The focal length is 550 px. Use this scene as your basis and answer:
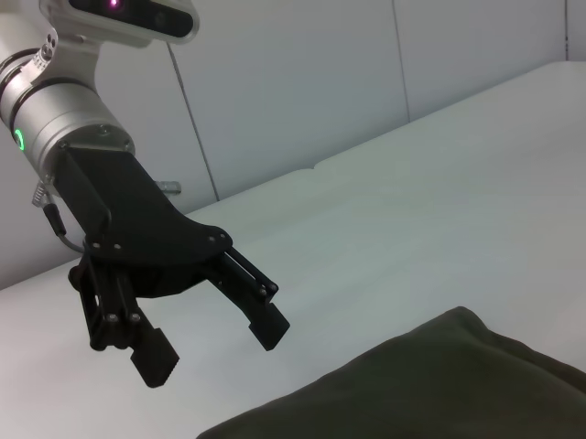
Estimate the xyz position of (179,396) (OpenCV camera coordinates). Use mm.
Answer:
(-99, 146, 464)

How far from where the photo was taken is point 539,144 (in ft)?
2.501

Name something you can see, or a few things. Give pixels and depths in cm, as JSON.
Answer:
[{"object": "shirt", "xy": [439, 385], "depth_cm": 40.4}]

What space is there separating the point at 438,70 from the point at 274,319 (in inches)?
31.78

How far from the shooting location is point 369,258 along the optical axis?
592mm

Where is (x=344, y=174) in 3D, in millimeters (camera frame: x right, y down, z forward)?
(70, -72, 839)

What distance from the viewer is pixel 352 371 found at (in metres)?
0.438

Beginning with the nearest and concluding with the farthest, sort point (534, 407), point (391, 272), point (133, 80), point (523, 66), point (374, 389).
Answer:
point (534, 407) < point (374, 389) < point (391, 272) < point (133, 80) < point (523, 66)

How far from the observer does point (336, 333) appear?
0.487 metres

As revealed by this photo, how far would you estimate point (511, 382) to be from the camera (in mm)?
391

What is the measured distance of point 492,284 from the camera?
1.636 ft

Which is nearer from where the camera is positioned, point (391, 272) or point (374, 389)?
point (374, 389)

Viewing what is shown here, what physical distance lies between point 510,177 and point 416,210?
12.9cm

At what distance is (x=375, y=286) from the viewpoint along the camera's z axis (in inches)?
21.23

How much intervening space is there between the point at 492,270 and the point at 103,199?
360mm

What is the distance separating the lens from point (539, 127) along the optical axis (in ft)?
2.702

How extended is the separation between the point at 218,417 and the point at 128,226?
19.8 centimetres

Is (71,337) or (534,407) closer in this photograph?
(534,407)
